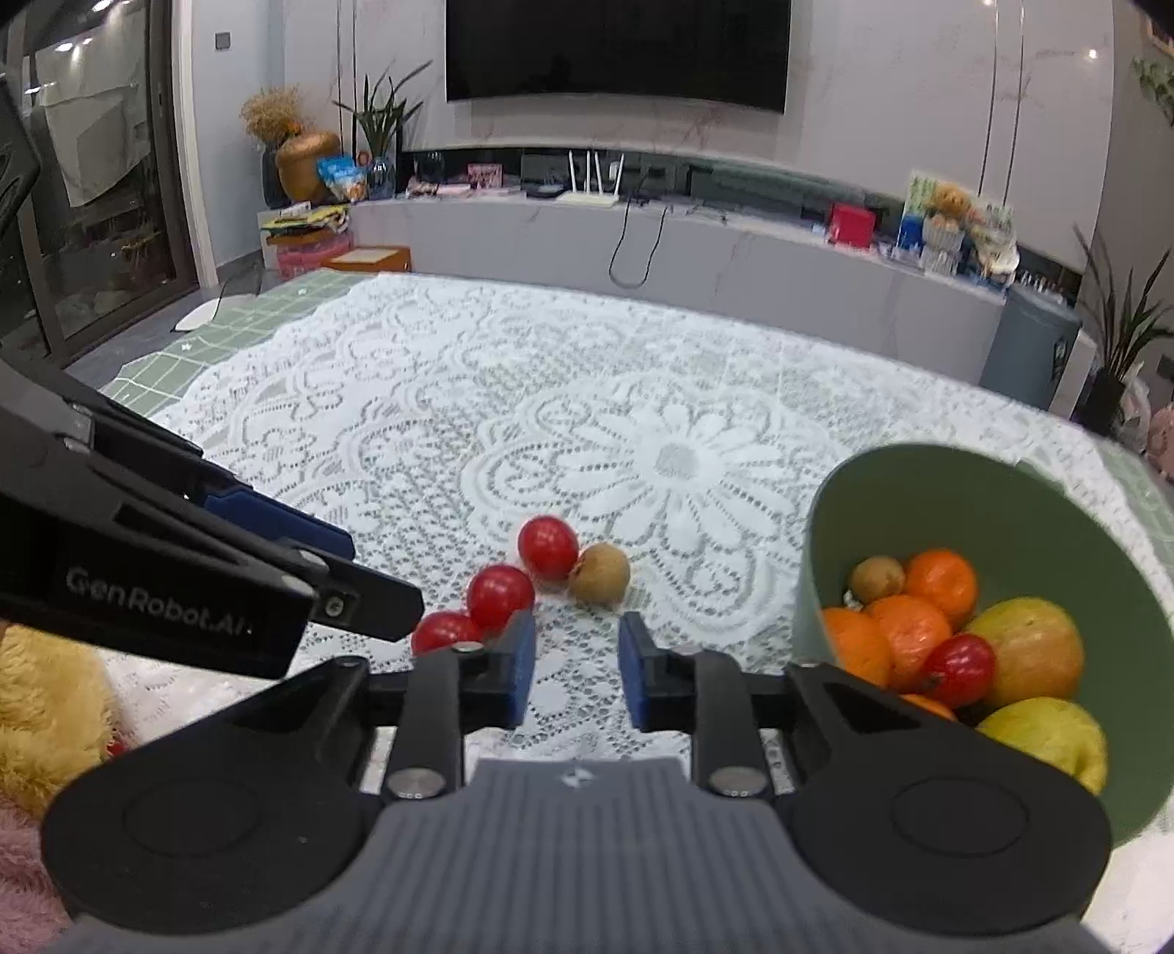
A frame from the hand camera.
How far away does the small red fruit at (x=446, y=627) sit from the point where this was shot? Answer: I'd say 211mm.
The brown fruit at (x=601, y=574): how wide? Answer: I'd say 25mm.
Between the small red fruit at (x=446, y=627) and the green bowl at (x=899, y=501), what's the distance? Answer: About 209mm apart.
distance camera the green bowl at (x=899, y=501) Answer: The camera is 226mm from the green bowl at (x=899, y=501).
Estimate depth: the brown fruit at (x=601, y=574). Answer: The depth is 242mm.
